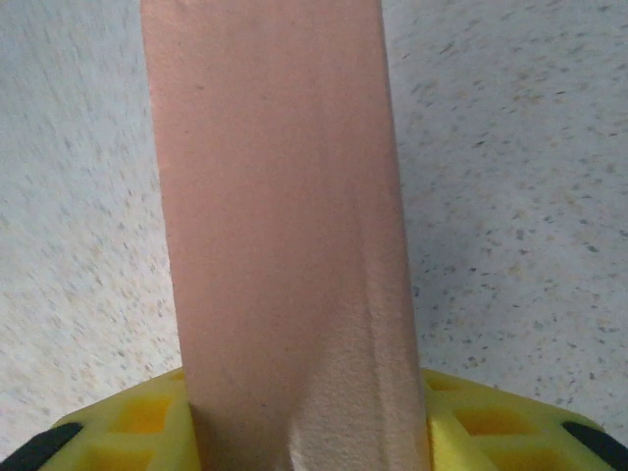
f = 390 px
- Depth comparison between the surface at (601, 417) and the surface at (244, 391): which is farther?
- the surface at (601, 417)
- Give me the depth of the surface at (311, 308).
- roughly 6.4 cm
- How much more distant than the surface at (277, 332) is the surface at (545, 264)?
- roughly 10.0 cm
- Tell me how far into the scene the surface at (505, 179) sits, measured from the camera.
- roughly 17.1 cm
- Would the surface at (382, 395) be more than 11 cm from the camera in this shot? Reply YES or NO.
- NO
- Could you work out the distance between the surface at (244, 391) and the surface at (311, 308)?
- roughly 1.9 cm
